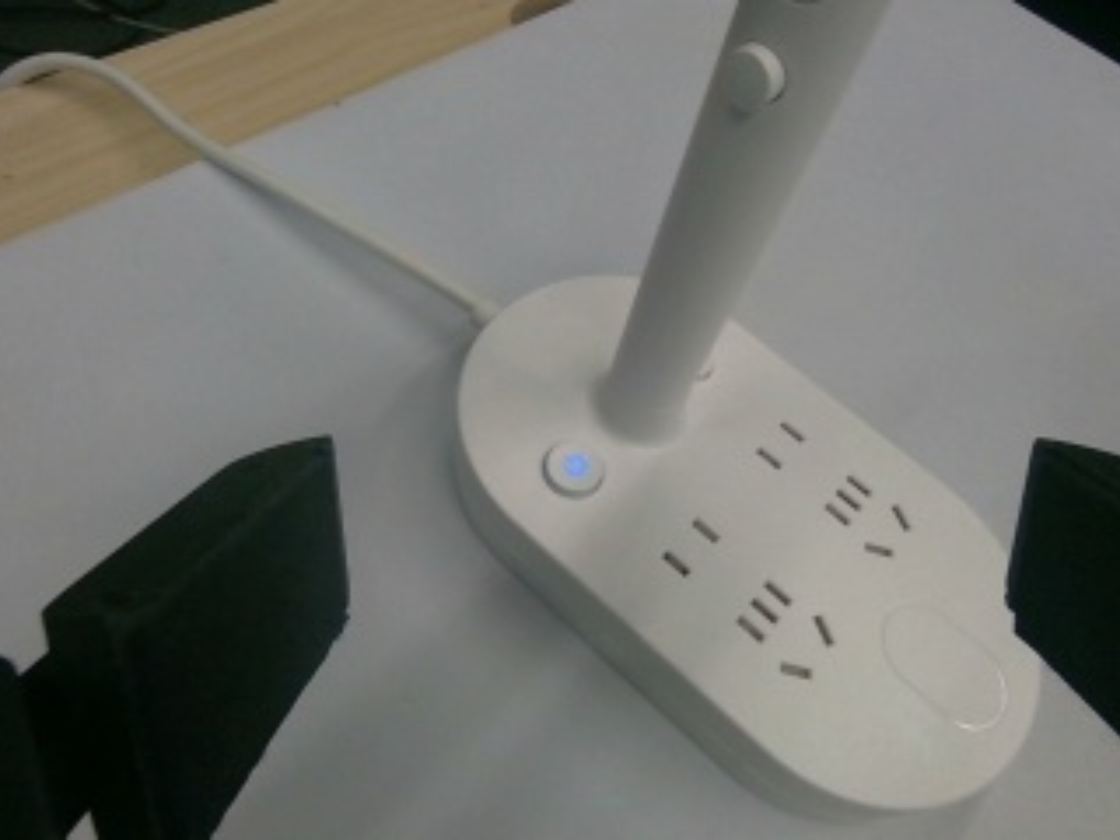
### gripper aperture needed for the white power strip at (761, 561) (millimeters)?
The width of the white power strip at (761, 561) is 101 millimeters.

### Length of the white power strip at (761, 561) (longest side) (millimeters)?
In real life, the white power strip at (761, 561) is about 174 millimeters long.

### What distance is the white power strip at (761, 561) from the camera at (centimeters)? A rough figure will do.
In camera coordinates, the white power strip at (761, 561) has a depth of 20 centimeters.

